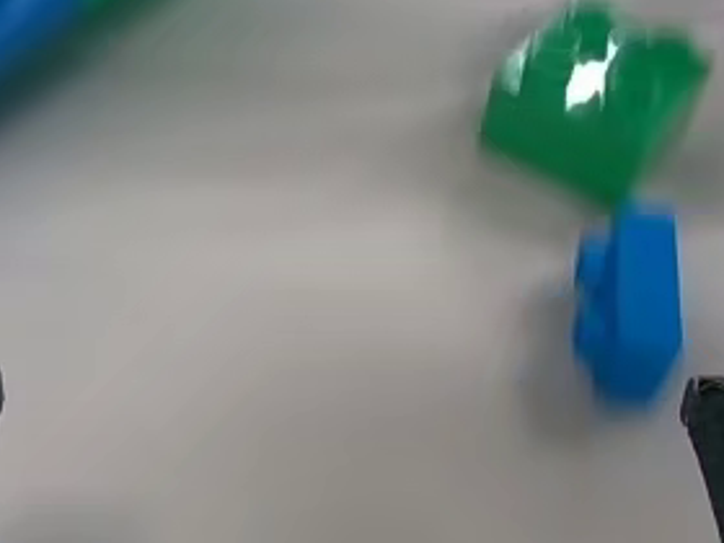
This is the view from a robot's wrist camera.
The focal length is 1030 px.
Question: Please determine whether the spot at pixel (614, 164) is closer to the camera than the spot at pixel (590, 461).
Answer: Nope.

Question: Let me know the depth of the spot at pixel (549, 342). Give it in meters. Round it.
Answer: 0.18 metres.

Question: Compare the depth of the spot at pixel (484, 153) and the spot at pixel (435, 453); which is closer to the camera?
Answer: The spot at pixel (435, 453).

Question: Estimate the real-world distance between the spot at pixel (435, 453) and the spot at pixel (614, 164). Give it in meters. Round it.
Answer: 0.07 metres.

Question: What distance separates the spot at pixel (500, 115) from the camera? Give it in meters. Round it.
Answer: 0.21 metres.

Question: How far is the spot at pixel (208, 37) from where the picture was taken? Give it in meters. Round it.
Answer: 0.23 metres.

